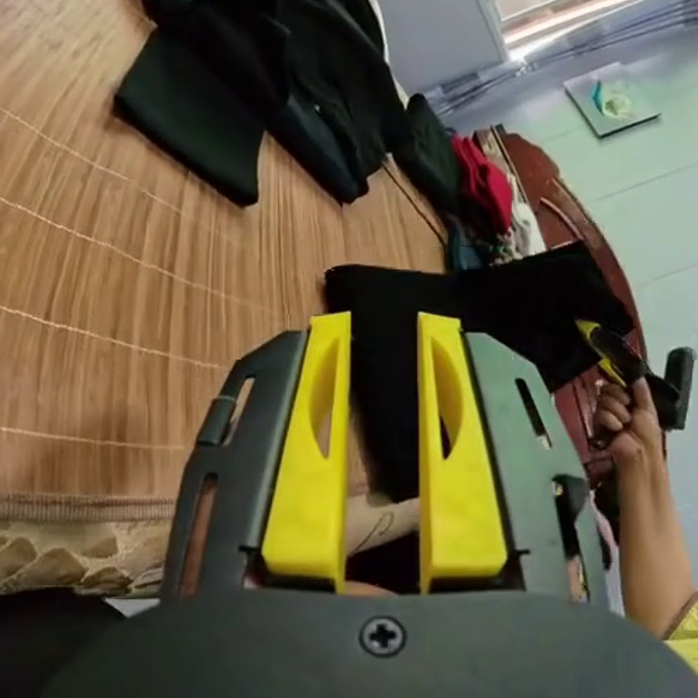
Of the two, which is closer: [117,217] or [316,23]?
[117,217]

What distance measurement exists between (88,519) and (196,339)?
0.199 metres

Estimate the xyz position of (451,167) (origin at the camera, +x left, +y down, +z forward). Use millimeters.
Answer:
(-439, -786, 1576)

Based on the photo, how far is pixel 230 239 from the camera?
473 mm

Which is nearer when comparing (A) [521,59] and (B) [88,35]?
(B) [88,35]

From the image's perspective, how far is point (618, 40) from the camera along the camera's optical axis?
229.7cm

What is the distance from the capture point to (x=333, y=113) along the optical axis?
740 mm

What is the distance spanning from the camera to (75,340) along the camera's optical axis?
274mm

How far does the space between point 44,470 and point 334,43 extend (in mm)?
920

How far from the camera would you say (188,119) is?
441 millimetres

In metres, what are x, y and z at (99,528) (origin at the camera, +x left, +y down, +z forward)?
(0.187, 0.133, 0.248)

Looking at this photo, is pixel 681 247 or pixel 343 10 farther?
pixel 681 247

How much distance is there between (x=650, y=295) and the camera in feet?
6.739

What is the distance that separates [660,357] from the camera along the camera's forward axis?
193.9cm

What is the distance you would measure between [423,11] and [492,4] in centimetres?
56.8

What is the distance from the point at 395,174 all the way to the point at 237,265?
37.83 inches

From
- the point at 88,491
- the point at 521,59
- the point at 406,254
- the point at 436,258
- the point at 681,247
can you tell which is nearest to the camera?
the point at 88,491

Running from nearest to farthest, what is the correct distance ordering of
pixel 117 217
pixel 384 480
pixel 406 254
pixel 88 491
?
pixel 88 491 → pixel 117 217 → pixel 384 480 → pixel 406 254

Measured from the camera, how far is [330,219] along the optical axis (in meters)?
0.728

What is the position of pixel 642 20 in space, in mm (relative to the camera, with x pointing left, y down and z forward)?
(-2468, -2804, 2063)

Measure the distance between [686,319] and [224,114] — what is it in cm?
263.4

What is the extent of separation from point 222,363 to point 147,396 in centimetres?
9.9

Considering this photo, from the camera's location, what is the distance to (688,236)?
1948 mm
